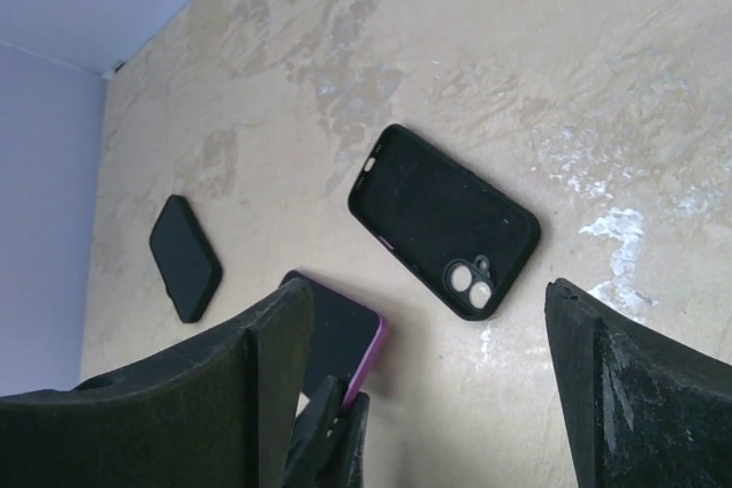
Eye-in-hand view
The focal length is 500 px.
* **width (the black phone case at (436, 213)) (centimeters):** 7.7
